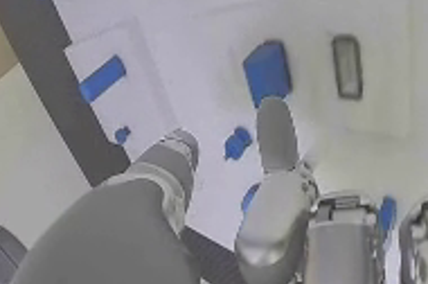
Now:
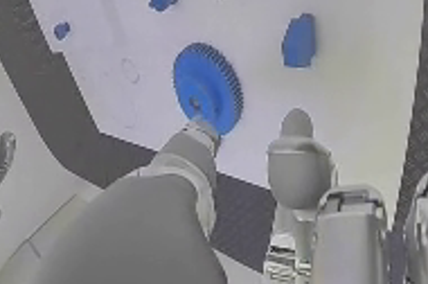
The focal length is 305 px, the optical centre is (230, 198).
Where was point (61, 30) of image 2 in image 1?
[122, 134]
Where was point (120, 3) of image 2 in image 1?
[188, 132]
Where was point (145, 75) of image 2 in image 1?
[212, 194]
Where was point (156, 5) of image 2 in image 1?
[231, 155]
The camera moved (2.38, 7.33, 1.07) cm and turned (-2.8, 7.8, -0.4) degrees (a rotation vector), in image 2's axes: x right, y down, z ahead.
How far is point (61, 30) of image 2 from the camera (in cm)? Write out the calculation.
Match in image 1: (122, 134)
Lens distortion: too large to triangulate
Estimated depth ≈ 26.3 cm
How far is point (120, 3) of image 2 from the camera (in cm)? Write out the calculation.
Match in image 1: (188, 132)
Lens distortion: too large to triangulate
Estimated depth ≈ 22.0 cm
